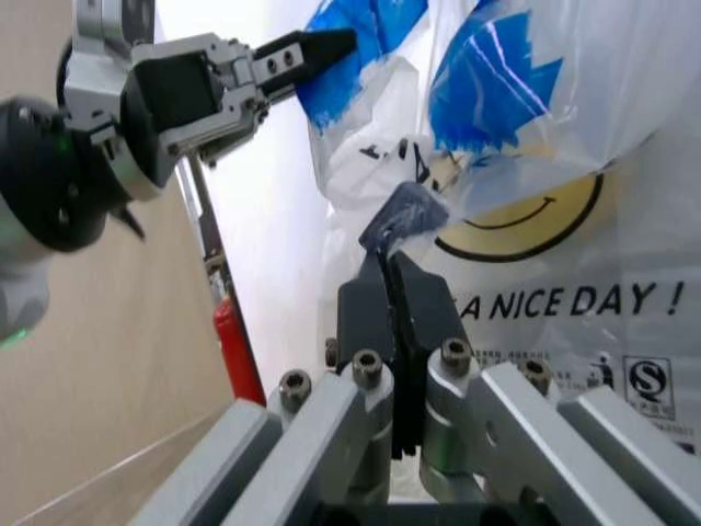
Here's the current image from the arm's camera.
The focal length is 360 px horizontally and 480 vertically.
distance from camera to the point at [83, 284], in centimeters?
Close to 175.6cm.

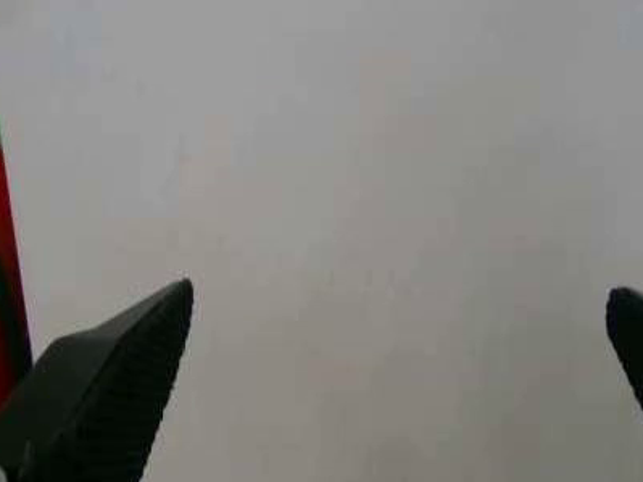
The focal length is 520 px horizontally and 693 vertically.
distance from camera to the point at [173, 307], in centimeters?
Close to 11.5cm.

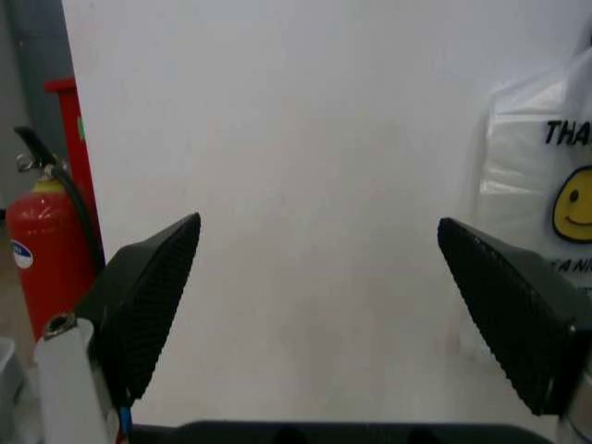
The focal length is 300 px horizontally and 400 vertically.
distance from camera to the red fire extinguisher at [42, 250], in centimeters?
Close to 52.9cm.

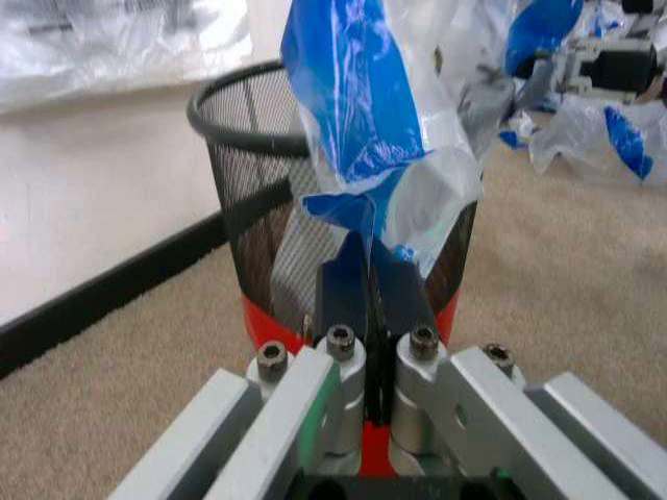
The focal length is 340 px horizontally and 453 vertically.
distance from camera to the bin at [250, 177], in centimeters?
Close to 20.0cm.

